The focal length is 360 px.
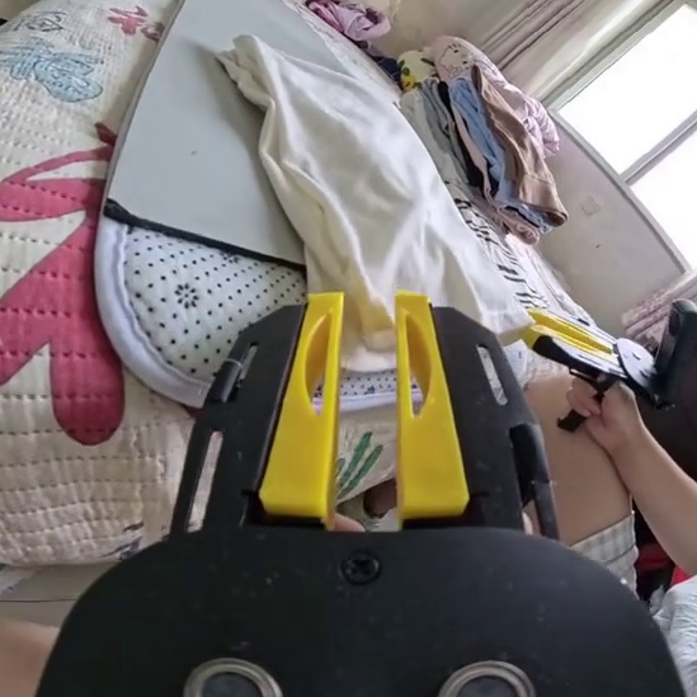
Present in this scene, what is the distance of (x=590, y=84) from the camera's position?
1564 mm

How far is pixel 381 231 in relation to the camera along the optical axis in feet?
0.794

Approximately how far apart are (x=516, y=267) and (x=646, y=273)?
1.267 metres

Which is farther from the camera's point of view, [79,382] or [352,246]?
[352,246]

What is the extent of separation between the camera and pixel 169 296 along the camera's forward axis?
0.435ft

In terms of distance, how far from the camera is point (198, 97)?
21.9cm

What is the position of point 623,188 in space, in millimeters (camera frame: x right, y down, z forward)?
(1470, -793, 1398)

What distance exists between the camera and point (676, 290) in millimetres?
1129

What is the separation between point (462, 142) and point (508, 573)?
35.42 inches

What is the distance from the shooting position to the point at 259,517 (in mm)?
69

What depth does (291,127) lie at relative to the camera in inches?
9.41

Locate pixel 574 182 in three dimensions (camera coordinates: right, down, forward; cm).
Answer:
(125.7, -88.0, 156.7)

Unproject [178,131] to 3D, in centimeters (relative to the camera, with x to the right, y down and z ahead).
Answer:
(-11.1, -13.1, 18.2)

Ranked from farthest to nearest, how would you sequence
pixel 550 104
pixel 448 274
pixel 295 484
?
pixel 550 104, pixel 448 274, pixel 295 484

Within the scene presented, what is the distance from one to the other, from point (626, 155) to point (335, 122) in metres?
2.237

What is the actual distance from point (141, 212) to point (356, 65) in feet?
4.518

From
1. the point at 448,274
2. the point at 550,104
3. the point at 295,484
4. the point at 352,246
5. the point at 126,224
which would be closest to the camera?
the point at 295,484

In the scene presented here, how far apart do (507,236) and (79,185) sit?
1.023m

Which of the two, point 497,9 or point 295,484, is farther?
point 497,9

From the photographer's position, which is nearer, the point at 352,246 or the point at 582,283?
the point at 352,246

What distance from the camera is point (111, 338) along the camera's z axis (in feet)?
0.384

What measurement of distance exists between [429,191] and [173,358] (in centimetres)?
30.2

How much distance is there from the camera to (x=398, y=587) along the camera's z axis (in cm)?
4.9
